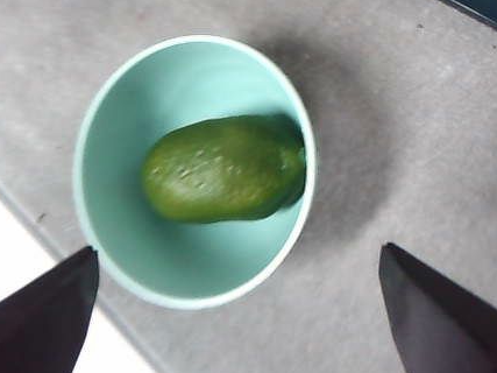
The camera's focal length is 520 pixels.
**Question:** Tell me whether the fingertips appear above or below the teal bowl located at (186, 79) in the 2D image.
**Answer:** below

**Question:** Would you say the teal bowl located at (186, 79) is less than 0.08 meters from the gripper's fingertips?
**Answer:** no

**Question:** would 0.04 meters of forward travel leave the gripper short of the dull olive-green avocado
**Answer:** yes

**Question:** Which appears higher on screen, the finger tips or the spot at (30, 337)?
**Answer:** the finger tips

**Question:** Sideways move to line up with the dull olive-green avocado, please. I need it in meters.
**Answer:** 0.002 to the left

